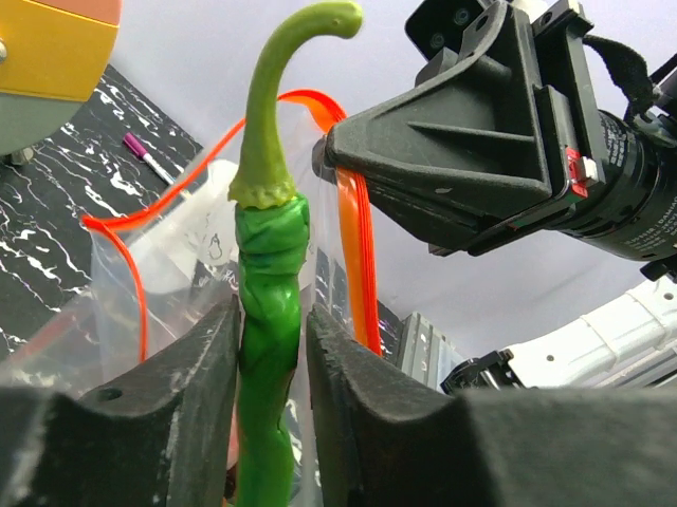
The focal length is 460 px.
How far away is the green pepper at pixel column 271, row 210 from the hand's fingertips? ~43 mm
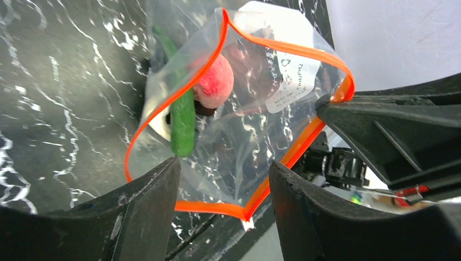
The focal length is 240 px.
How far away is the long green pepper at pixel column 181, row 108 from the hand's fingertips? ~148 mm
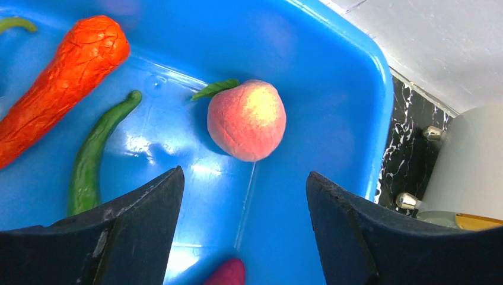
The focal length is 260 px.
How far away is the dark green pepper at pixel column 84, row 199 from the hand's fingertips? ~123 mm
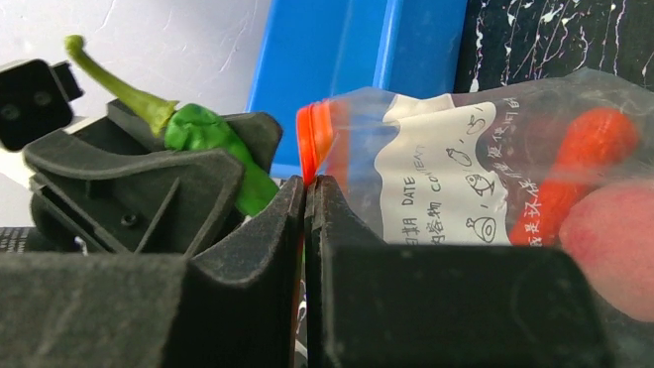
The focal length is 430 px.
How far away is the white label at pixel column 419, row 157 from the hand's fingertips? ~56 mm
